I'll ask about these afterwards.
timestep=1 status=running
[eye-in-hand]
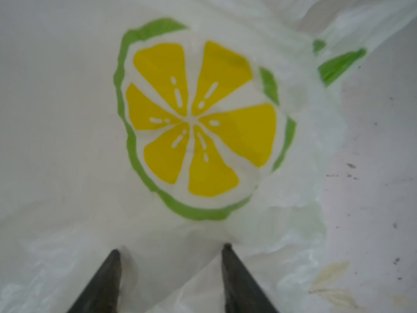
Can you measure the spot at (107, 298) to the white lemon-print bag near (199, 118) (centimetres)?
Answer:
8.8
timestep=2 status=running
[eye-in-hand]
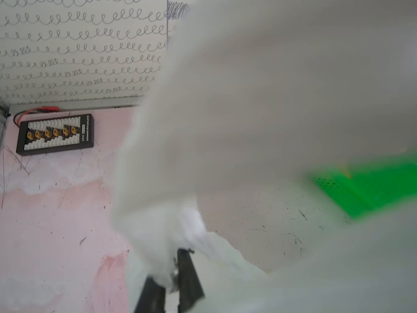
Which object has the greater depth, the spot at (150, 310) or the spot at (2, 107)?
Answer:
spot at (2, 107)
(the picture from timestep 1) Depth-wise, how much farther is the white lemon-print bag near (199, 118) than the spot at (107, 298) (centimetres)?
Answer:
4.9
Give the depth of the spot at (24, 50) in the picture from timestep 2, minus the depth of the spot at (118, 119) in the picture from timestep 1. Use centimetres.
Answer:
18.2
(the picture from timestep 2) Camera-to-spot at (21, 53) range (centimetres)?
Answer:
29.8
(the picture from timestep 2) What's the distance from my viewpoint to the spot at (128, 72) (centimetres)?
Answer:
39.4
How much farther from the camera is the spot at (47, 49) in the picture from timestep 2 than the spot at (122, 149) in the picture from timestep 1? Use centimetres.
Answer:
18.6
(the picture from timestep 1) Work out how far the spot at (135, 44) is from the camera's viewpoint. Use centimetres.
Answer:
10.3
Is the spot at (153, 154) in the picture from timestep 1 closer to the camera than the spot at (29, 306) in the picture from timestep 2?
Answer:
yes
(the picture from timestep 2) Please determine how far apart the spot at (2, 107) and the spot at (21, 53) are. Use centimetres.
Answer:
17.2
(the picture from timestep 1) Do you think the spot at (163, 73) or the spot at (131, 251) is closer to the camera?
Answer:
spot at (163, 73)
